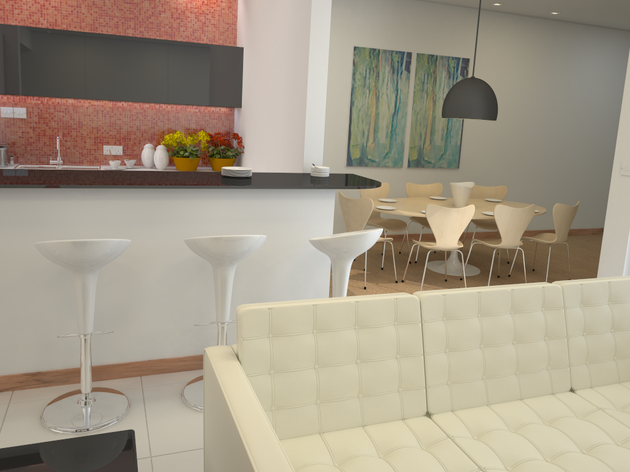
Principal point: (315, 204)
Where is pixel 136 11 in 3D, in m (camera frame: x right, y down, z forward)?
(-1.92, -2.08, 5.87)

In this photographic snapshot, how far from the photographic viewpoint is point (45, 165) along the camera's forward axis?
5.73m

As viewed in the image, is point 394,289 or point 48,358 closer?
point 48,358

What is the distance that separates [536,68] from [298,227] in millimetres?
5778

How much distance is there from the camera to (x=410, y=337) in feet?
7.48

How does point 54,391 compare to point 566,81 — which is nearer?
point 54,391

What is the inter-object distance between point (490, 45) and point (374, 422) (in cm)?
651

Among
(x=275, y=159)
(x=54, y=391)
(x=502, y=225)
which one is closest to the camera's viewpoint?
(x=54, y=391)

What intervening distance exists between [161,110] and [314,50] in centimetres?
269

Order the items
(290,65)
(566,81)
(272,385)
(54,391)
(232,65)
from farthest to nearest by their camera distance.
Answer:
(566,81), (232,65), (290,65), (54,391), (272,385)

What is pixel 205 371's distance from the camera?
212 cm

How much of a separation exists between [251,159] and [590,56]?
18.6 ft

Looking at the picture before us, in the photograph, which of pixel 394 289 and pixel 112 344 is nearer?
pixel 112 344

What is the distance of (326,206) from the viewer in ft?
11.9

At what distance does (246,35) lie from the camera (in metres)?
5.87

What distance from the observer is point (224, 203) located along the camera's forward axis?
11.1ft

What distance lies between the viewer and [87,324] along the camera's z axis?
285 cm

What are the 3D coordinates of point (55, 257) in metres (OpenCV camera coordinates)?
(-1.25, 0.26, 2.63)

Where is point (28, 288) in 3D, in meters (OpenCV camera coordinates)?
(-1.62, 0.48, 3.08)

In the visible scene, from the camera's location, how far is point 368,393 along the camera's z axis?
2.19 metres

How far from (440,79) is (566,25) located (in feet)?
7.38

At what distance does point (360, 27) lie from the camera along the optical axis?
268 inches

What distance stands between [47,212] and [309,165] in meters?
1.90
